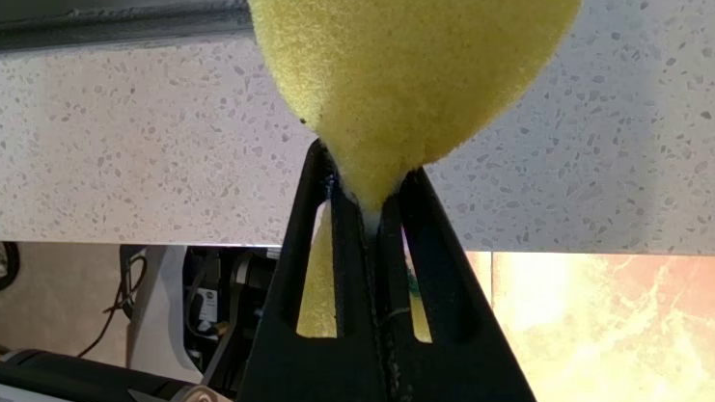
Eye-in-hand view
- Which is farther away in this picture, the spot at pixel [256, 117] or the spot at pixel [153, 323]? Tell me briefly.
- Probably the spot at pixel [153, 323].
- Compare the depth of the spot at pixel [537, 335] and the spot at pixel [68, 120]. Which is farther? Tell me briefly.
- The spot at pixel [537, 335] is farther.
- the spot at pixel [160, 269] further from lens than the spot at pixel [75, 83]
- Yes.
- what depth is the spot at pixel [563, 393] at
Tell me briefly.
- 1292mm from the camera.
- What's the 3D distance the spot at pixel [537, 335] to the spot at pixel [75, 83]? Tell me briefly.
- That's roughly 1141mm.
